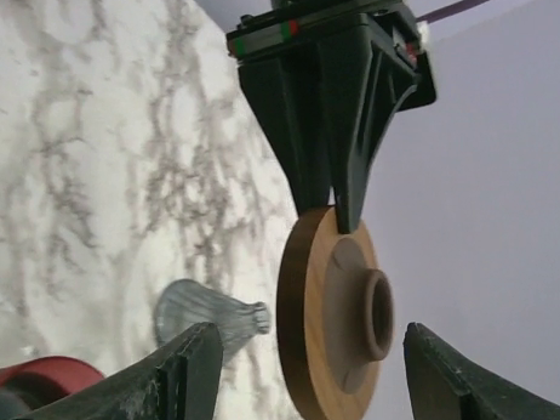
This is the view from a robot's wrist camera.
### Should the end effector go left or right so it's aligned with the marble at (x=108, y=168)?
left

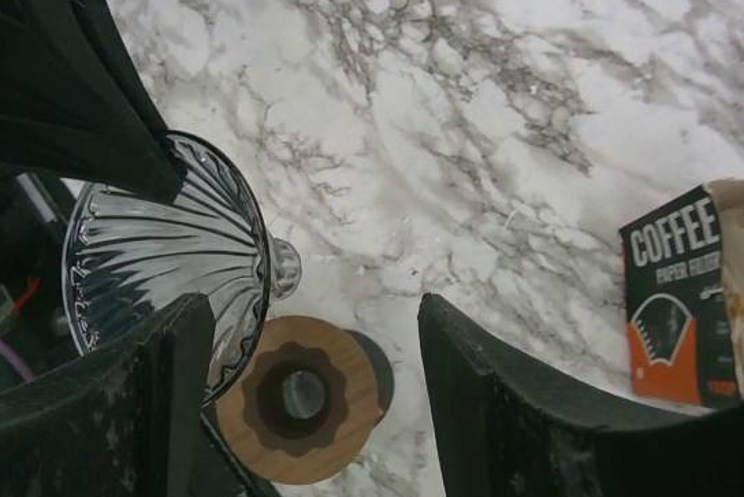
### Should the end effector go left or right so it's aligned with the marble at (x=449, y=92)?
right

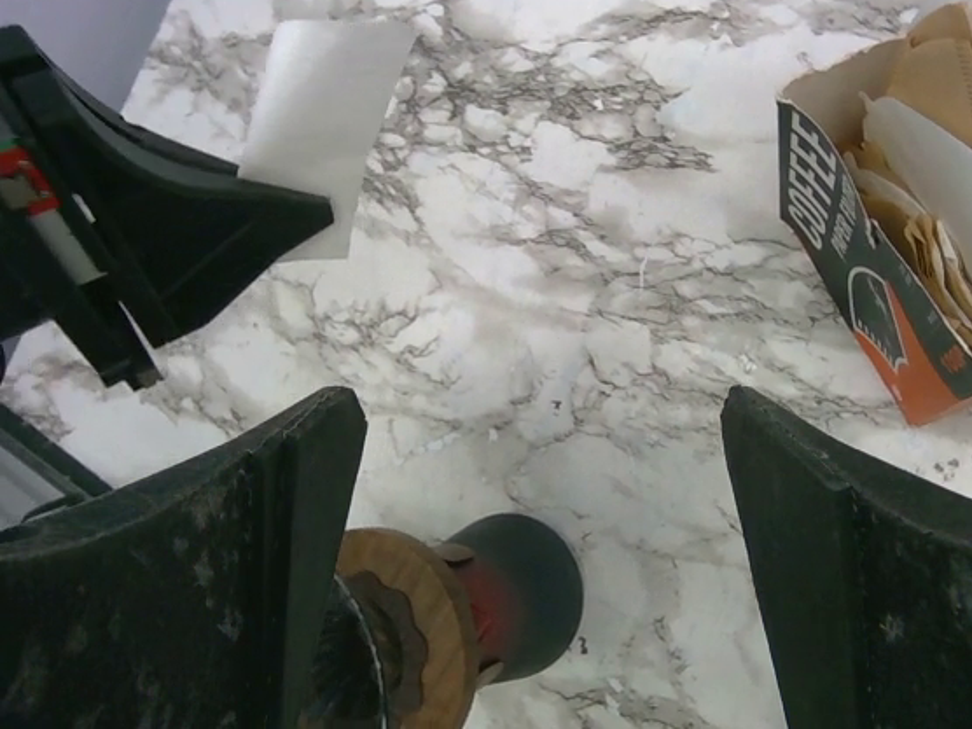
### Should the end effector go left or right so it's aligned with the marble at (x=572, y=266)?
right

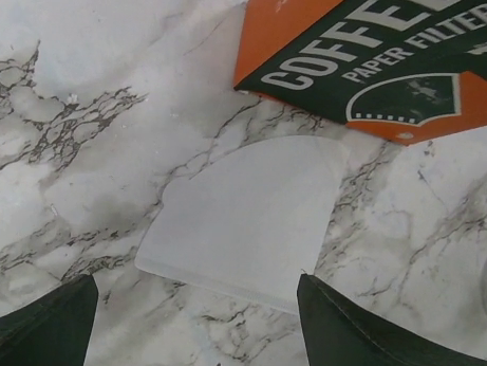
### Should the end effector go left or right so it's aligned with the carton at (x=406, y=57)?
right

